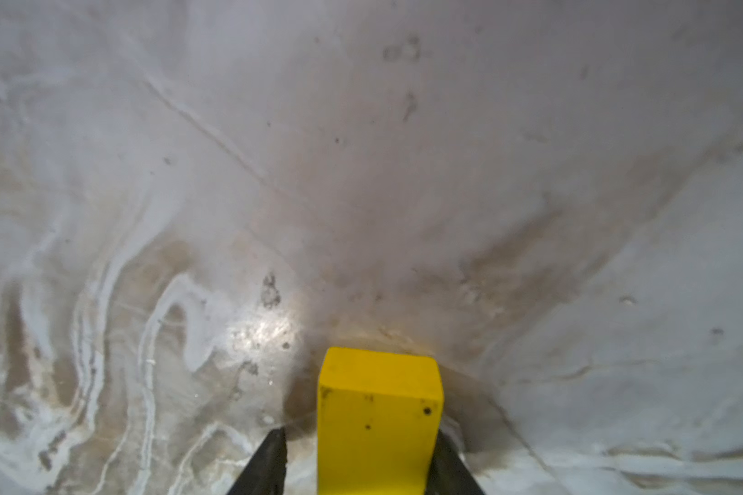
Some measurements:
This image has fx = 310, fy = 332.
The separation between the fingertips and the yellow block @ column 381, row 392 measures 3.4cm.
